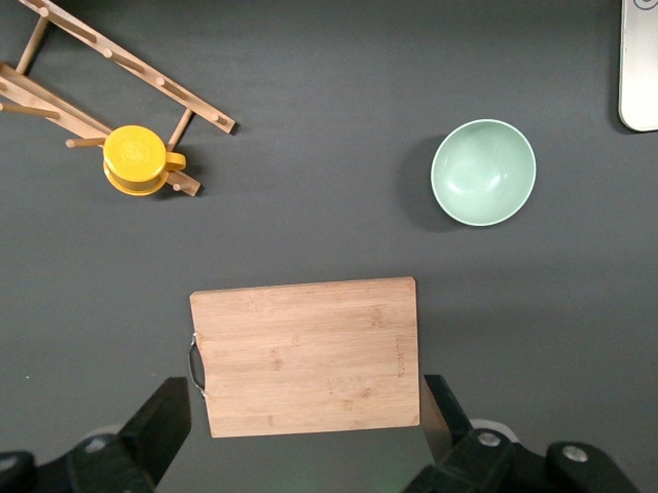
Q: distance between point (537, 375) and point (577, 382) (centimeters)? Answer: My estimate is 6.6 cm.
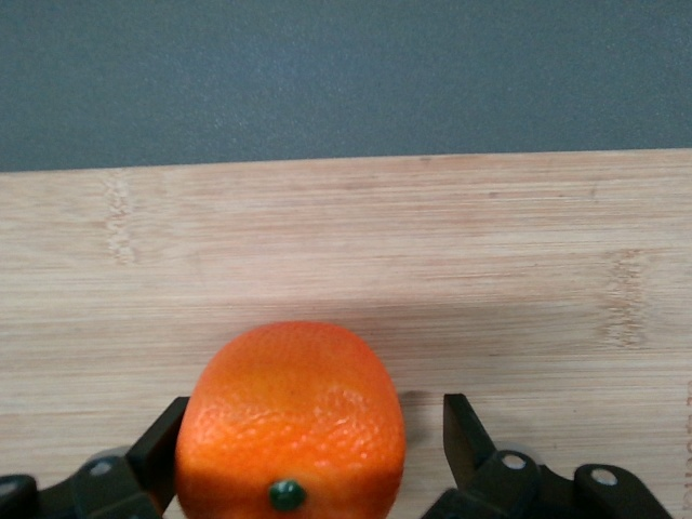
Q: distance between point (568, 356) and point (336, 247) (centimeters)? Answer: My estimate is 9.4 cm.
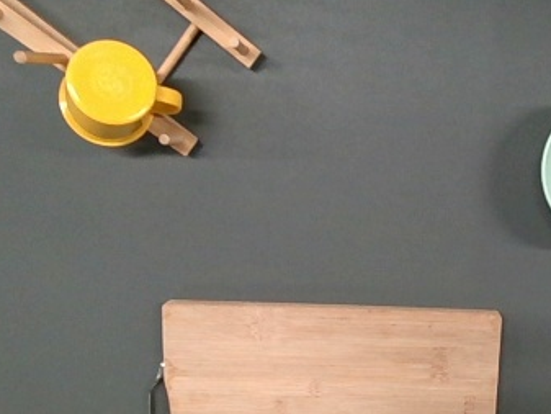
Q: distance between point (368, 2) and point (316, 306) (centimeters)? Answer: My estimate is 28.8 cm.
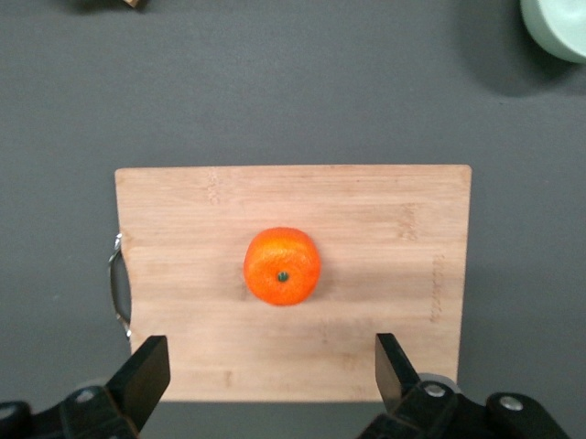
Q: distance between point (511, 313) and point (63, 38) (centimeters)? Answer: My estimate is 51.0 cm.
